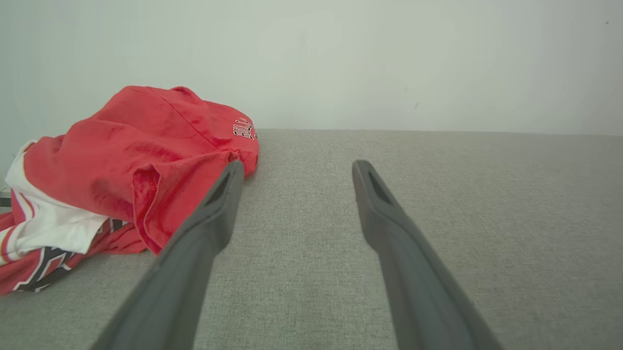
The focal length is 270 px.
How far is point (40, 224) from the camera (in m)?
0.204
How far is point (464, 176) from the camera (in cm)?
33.2
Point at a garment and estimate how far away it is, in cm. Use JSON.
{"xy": [111, 180], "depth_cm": 20.3}
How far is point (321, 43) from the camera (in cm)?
57.0
